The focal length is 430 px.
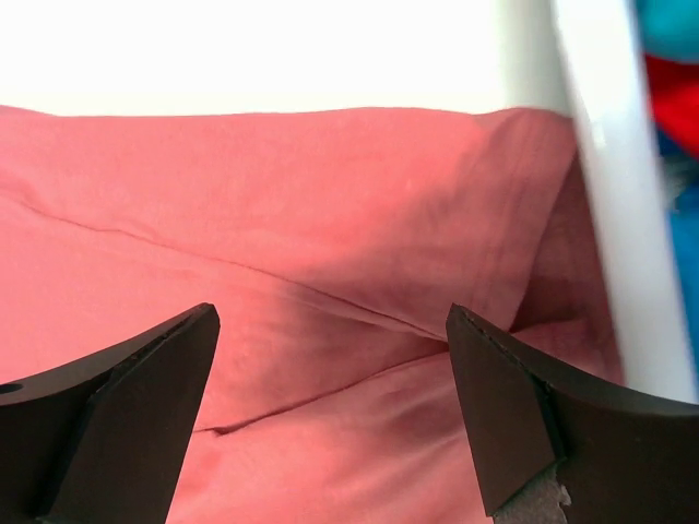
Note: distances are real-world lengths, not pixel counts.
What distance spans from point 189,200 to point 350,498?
177 millimetres

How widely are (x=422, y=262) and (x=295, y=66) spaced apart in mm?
108

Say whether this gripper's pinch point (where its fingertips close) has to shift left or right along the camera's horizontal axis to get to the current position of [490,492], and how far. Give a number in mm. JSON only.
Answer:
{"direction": "right", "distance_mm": 42}

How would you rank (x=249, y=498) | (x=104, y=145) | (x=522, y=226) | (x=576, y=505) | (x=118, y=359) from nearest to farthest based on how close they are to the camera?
(x=576, y=505), (x=118, y=359), (x=522, y=226), (x=104, y=145), (x=249, y=498)

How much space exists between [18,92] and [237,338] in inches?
6.64

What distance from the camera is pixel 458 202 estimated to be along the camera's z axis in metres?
0.196

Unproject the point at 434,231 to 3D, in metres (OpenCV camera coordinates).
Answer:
(0.039, -0.017, 0.199)

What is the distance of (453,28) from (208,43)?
0.113 m

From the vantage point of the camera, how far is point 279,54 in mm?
196

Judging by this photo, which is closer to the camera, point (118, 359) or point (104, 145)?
point (118, 359)

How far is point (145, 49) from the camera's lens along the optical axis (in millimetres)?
204

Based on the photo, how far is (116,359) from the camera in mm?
93

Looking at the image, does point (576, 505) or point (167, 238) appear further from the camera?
point (167, 238)

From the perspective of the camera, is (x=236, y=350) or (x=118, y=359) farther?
(x=236, y=350)

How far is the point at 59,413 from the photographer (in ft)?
0.226

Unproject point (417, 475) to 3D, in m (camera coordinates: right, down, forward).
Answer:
(0.035, 0.107, 0.220)

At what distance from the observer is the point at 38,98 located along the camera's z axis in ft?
0.706

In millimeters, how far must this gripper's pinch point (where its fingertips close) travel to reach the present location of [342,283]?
60

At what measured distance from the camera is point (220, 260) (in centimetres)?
21.6

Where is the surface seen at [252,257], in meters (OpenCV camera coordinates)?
(-0.048, -0.006, 0.213)

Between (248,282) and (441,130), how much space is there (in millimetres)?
118

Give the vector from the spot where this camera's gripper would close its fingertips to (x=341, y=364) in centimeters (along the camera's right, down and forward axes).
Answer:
(0.2, 3.2, 6.6)

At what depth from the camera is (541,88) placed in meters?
0.184

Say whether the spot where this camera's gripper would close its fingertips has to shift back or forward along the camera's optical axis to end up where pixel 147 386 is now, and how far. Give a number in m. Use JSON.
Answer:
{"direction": "back", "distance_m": 0.051}

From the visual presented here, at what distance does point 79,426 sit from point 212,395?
16.2 cm

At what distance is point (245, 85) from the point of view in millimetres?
200

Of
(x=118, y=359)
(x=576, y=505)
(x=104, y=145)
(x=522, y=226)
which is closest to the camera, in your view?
(x=576, y=505)
